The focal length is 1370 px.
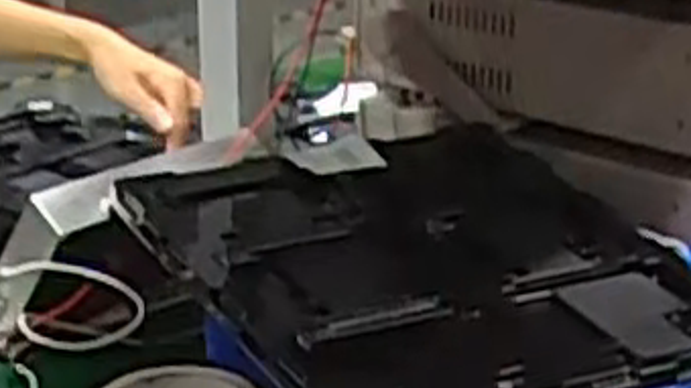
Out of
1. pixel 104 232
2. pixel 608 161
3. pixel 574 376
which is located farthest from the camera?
pixel 608 161

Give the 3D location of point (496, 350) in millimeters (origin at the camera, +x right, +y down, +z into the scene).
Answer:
(79, 81, 708)

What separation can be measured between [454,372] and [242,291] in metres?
0.14

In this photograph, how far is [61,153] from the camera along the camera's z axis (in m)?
1.20

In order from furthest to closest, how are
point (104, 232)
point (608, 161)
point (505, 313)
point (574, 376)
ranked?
1. point (608, 161)
2. point (104, 232)
3. point (505, 313)
4. point (574, 376)

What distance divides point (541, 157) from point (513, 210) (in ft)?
0.39

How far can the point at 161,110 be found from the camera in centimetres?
118.0

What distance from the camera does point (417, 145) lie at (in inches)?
37.45

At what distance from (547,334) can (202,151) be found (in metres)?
0.31

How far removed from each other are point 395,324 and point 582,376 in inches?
4.46

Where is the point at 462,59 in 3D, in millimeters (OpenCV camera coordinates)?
(86, -98, 1006)

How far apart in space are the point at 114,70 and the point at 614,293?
0.61 metres

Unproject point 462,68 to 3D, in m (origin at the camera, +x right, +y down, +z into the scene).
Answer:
(0.086, -0.092, 1.009)

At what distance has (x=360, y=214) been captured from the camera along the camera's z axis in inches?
33.13

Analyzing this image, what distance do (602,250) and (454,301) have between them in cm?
11.7

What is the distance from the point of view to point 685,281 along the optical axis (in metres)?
0.81

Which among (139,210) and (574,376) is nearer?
(574,376)

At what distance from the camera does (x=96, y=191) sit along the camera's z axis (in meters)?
0.88

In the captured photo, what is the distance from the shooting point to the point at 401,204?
2.844 ft

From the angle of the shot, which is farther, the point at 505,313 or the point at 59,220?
the point at 59,220

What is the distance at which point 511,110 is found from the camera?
3.365 feet

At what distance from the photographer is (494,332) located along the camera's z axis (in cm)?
73.1
